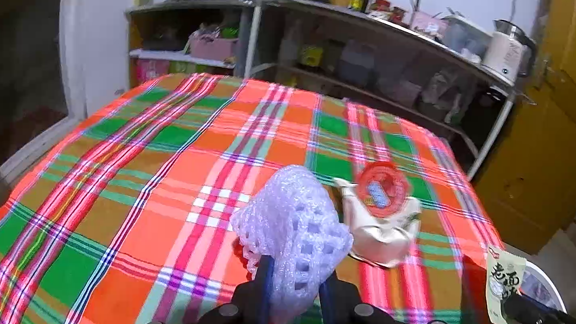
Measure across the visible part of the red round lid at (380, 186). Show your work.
Real size ≈ 4.7 cm
Opposite edges: (365, 166), (399, 210)
Size in pixels = √((399 − 365)² + (210 − 166)²) = 56 px
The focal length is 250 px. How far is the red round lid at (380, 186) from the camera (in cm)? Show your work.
Distance from the camera = focal length × real size ÷ size in pixels = 250 × 4.7 ÷ 56 = 21.0 cm
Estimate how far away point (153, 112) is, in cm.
29.6
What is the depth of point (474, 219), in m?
0.26
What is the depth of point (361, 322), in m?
0.07
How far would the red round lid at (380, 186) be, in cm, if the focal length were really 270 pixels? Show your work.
Distance from the camera = focal length × real size ÷ size in pixels = 270 × 4.7 ÷ 56 = 22.7 cm
